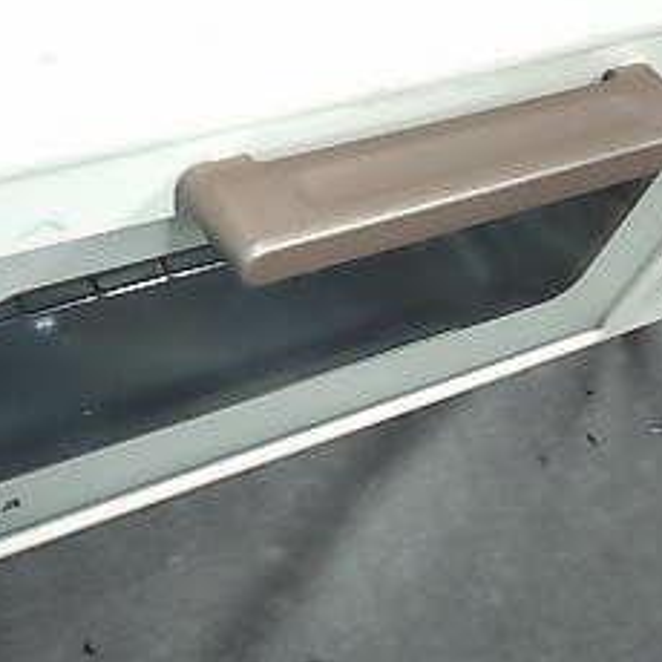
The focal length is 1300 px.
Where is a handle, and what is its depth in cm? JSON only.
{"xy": [295, 217], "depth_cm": 26.7}
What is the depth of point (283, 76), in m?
0.272
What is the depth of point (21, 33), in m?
0.257
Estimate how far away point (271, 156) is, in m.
0.281
